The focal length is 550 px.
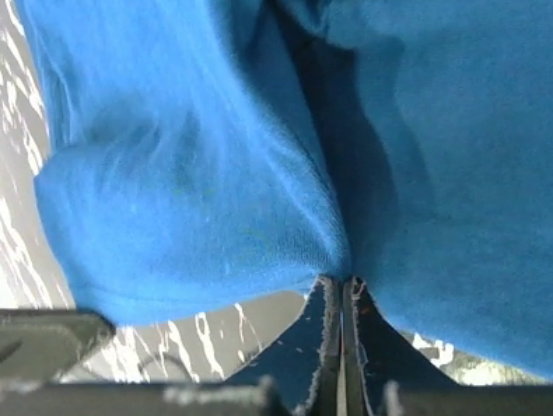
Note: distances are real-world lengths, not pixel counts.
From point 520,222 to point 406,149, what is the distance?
35 millimetres

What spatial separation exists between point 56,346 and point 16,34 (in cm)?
18.4

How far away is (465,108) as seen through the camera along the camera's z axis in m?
0.126

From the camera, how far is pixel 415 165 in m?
0.144

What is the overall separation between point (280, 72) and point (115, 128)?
0.367ft

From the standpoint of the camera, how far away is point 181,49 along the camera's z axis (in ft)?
0.636

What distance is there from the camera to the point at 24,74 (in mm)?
342

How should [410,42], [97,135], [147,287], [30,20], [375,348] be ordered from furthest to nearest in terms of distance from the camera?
[30,20] > [97,135] > [147,287] > [410,42] > [375,348]

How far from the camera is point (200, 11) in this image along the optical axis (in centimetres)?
14.9

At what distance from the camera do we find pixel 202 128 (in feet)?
0.630

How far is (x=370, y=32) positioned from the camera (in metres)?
0.136

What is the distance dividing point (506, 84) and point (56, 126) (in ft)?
0.797

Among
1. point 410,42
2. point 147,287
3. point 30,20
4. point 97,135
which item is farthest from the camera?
point 30,20

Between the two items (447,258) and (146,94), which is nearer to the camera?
(447,258)

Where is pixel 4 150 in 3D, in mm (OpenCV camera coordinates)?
(-195, -41, 425)

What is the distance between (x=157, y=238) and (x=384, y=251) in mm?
84

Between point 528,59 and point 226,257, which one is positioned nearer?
point 528,59

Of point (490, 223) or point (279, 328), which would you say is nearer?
point (490, 223)

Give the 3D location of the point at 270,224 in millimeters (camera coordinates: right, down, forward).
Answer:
(-1, 5, 163)

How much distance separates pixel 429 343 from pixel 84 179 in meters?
0.149

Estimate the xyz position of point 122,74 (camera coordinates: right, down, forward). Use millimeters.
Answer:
(-61, -54, 232)

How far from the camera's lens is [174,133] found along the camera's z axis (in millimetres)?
204

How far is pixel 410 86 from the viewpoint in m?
0.136
